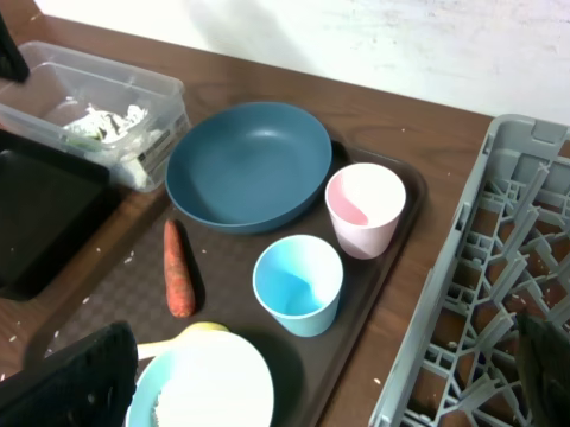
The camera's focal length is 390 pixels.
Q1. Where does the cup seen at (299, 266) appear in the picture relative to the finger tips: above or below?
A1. above

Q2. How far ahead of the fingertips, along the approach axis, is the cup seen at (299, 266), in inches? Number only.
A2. 9.3

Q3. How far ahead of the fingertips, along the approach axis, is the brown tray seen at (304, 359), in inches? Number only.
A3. 7.9

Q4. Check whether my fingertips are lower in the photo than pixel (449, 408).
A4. no

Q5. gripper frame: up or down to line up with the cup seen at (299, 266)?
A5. down

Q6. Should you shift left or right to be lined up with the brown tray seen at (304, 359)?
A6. left

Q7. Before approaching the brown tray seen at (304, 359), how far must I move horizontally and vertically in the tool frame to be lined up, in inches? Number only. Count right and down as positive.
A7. -0.6, 8.1

